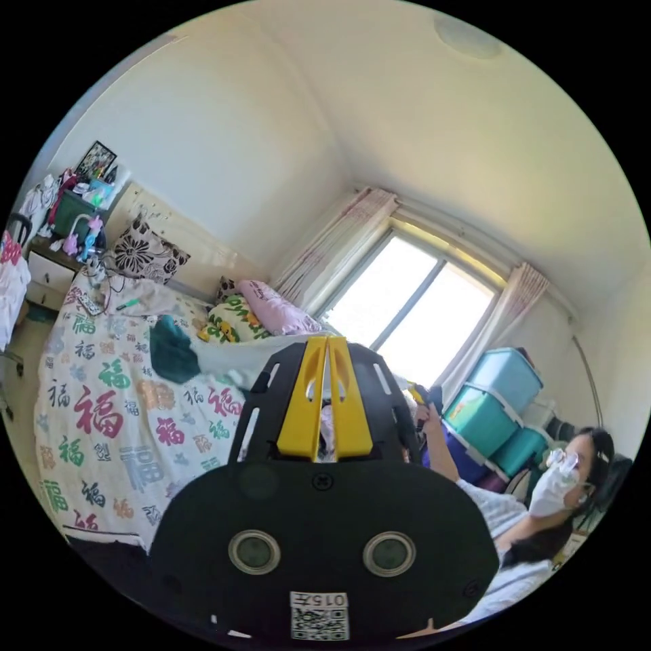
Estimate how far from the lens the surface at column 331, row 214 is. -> 262.8 centimeters
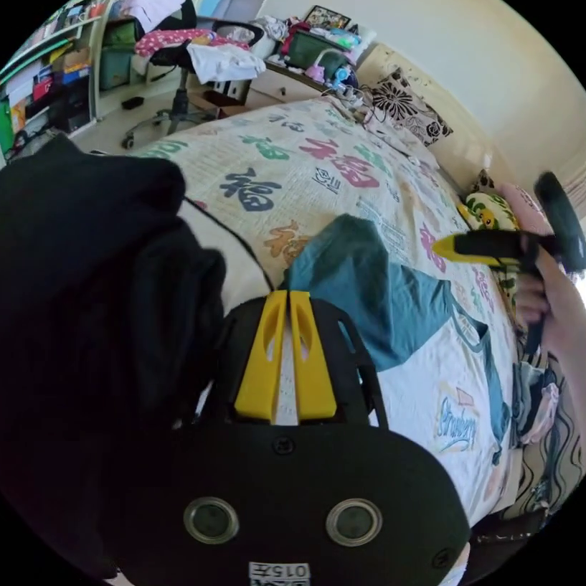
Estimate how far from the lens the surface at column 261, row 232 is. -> 25.7 centimeters
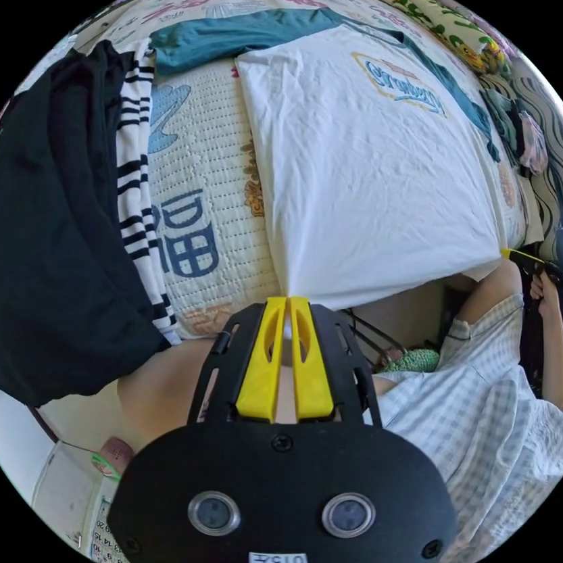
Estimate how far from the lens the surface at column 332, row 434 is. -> 4.3 centimeters
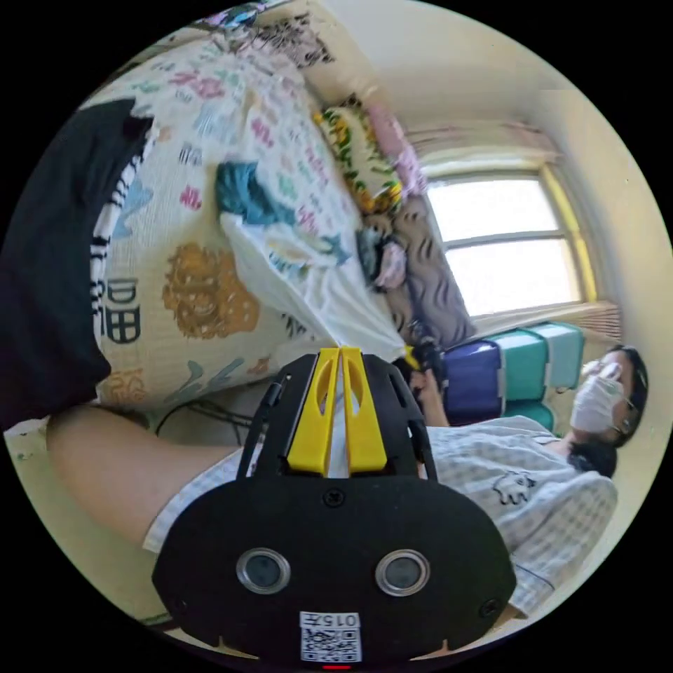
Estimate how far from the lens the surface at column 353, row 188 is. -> 132.3 centimeters
